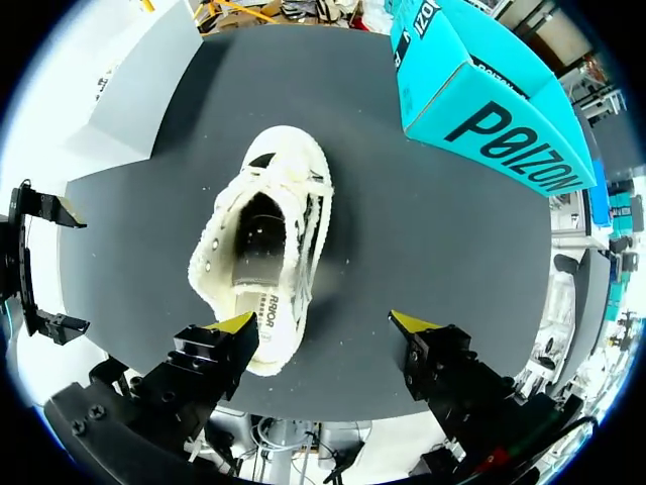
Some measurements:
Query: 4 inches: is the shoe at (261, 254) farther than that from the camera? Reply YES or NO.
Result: YES
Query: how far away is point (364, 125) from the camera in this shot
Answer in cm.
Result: 24.6 centimetres
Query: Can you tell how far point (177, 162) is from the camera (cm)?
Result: 23.2 centimetres
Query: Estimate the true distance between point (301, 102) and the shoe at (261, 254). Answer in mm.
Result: 210 millimetres
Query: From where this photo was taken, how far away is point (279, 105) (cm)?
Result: 24.2 centimetres
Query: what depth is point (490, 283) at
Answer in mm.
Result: 251 millimetres
